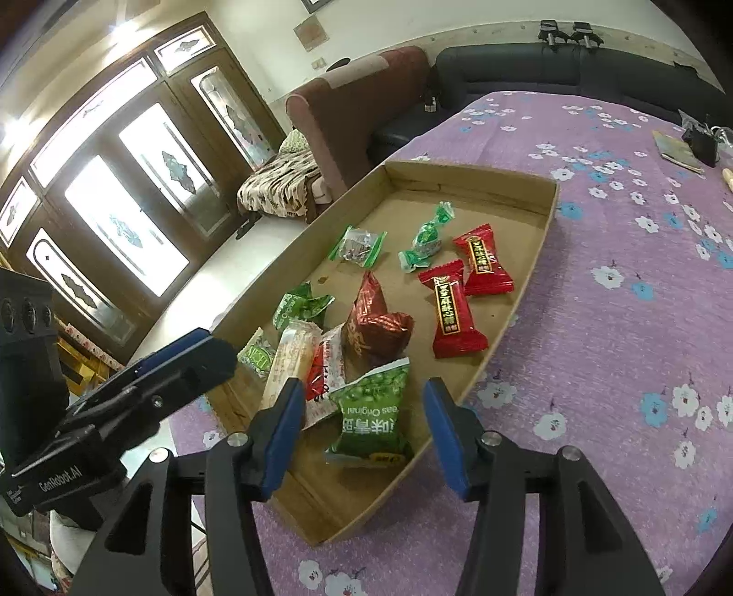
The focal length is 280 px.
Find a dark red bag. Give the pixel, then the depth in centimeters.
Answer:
(376, 321), 16.2 centimeters

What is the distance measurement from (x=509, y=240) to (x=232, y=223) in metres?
3.087

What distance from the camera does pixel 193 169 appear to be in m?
2.229

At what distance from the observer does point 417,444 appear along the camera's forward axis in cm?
14.6

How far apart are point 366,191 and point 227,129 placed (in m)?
3.082

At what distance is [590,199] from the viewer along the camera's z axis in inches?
7.61

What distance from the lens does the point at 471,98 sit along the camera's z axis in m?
1.068

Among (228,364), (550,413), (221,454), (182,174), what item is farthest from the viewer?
(182,174)

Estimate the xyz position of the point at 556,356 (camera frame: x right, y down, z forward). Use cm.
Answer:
(11.7, 2.8, 14.2)

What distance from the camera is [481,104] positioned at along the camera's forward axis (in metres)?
0.424

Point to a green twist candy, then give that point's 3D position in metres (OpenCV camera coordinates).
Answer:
(426, 239), at (0.049, -0.057, 0.217)

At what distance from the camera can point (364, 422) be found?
0.431ft

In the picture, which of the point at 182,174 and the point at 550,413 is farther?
the point at 182,174

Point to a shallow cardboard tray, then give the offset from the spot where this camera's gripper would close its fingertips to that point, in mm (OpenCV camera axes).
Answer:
(513,237), offset (123, -97, 77)

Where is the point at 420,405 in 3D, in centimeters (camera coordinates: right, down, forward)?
(3.3, 5.7, 15.9)

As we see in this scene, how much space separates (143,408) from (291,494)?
99 mm

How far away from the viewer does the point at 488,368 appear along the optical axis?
158 mm

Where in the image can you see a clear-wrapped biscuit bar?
(293,362)

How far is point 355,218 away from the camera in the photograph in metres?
0.300

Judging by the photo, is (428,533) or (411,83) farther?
(411,83)

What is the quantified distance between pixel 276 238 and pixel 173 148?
5.214 ft
